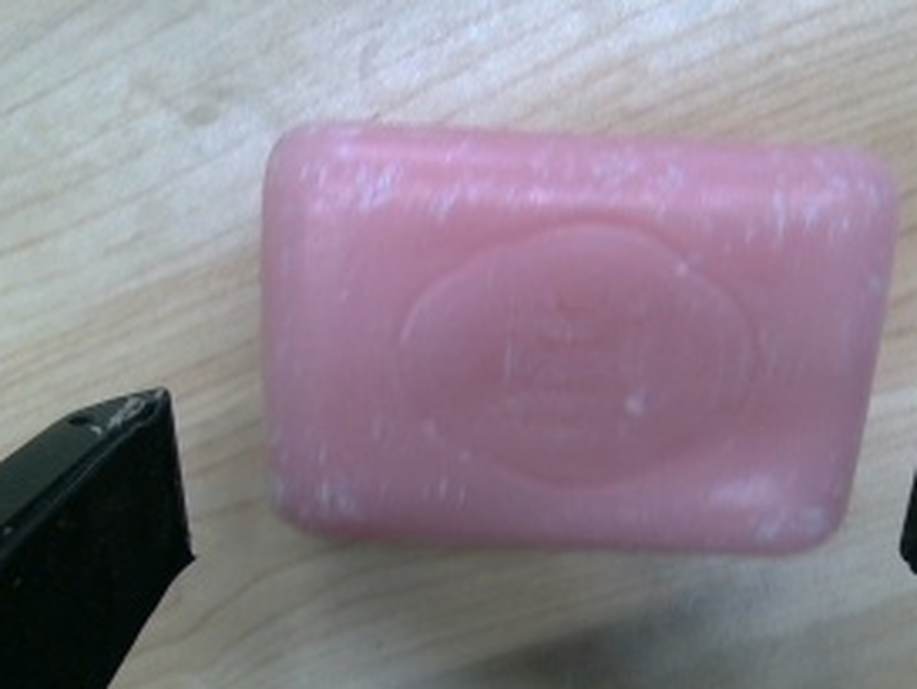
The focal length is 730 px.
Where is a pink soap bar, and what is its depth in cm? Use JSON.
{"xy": [572, 310], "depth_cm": 8.4}
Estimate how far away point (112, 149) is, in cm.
11.0
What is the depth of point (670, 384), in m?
0.09
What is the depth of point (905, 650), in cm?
12.4
